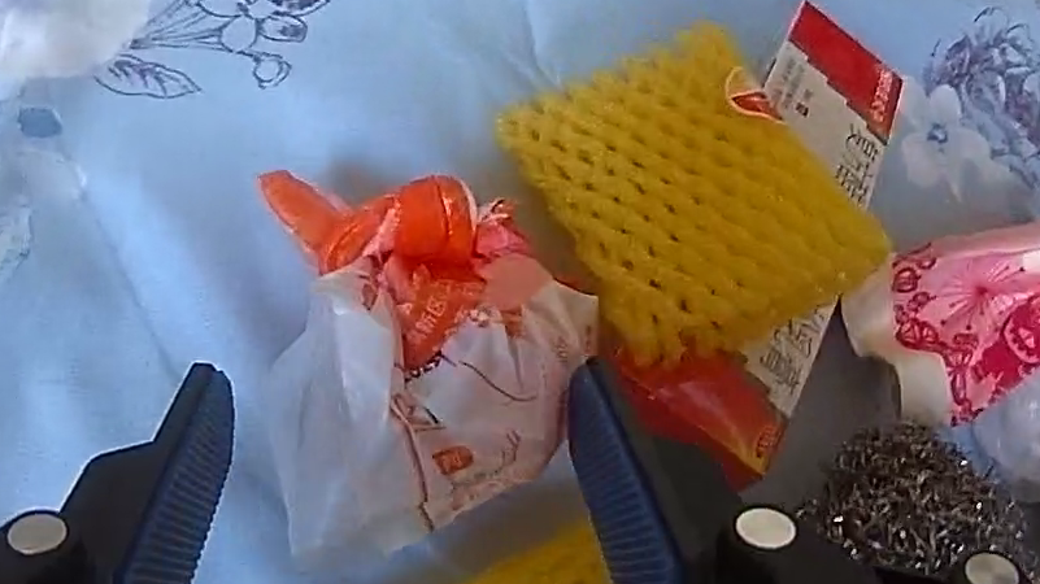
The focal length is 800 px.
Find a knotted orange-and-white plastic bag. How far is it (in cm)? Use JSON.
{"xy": [427, 374], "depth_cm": 11.5}
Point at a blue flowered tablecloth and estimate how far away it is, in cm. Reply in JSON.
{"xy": [51, 206], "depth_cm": 15.7}
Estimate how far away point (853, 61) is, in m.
0.20
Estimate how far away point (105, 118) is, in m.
0.17
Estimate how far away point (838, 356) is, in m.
0.18
